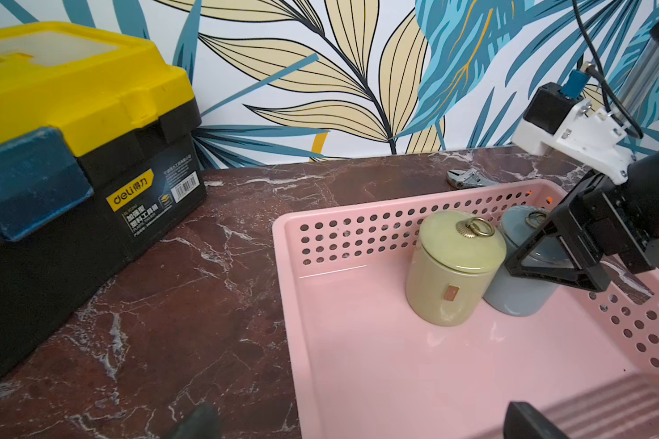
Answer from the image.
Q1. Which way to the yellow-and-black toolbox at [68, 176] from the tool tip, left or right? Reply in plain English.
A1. My answer: left.

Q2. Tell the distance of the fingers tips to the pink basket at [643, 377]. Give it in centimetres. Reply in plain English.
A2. 34.9 cm from the fingertips.

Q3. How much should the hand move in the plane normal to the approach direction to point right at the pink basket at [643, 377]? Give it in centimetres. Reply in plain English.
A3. Move the gripper 27.7 cm right and 15.4 cm down.

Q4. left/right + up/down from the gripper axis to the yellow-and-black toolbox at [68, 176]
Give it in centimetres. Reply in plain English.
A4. Shift 23.3 cm left and 2.6 cm up.

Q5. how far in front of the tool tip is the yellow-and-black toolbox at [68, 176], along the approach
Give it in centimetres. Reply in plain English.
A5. Roughly 17.4 cm.

